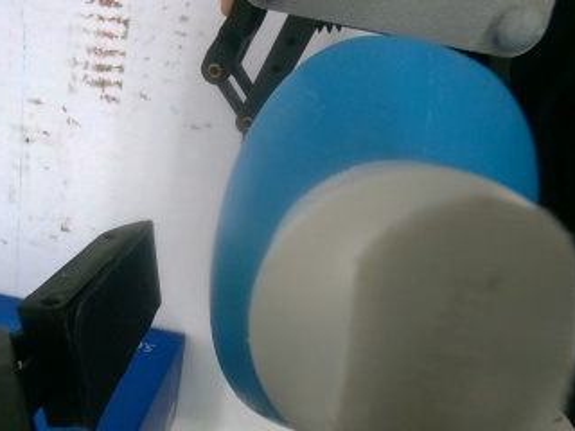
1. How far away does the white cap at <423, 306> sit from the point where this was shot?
5.7 cm
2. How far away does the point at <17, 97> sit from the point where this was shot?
29.5 cm
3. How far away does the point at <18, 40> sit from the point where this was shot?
28.4 cm
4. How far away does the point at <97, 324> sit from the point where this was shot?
7.1 cm
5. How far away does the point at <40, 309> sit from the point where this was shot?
6.1 cm
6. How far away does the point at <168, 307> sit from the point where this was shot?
34.4 cm
